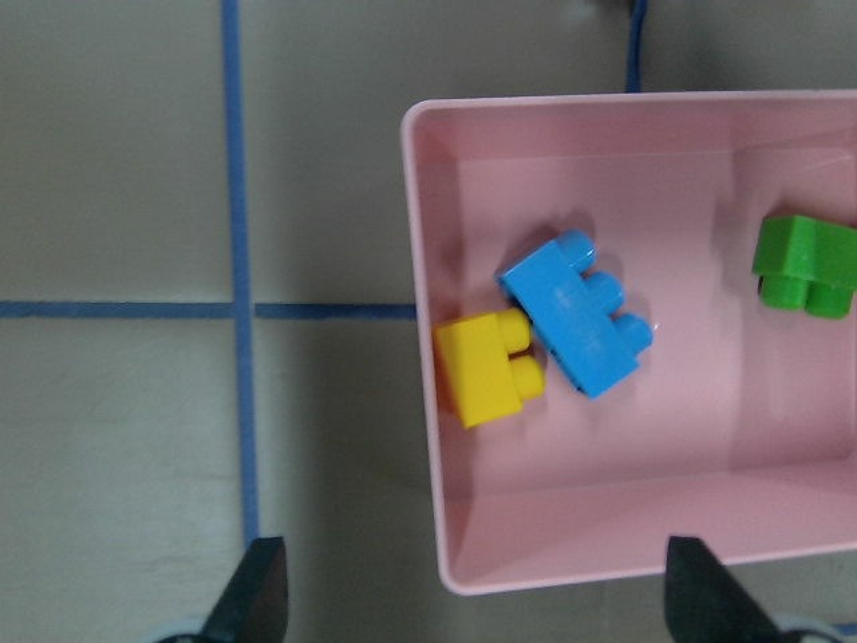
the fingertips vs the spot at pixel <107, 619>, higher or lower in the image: higher
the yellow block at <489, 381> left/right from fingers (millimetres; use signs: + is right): 21
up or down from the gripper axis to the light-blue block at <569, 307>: up
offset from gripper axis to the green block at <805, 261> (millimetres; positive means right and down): [218, -70]
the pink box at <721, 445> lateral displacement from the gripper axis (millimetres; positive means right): 185
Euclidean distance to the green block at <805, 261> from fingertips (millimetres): 330
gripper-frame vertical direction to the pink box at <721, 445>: down
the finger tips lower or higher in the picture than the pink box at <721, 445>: lower
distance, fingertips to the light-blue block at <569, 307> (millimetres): 234
